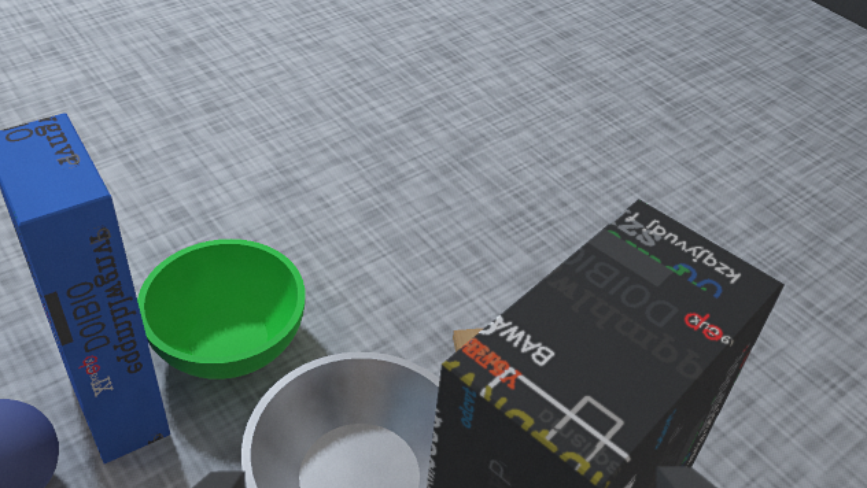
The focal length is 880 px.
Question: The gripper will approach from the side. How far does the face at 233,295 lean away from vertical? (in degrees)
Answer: 45

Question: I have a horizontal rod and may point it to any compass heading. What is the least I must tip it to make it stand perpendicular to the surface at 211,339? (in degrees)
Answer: 90

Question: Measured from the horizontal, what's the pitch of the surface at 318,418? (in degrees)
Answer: 48

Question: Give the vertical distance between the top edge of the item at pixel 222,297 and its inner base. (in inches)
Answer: 1.3

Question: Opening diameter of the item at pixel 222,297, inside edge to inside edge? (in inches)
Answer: 3.1

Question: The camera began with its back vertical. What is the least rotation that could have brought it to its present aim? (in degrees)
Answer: 45

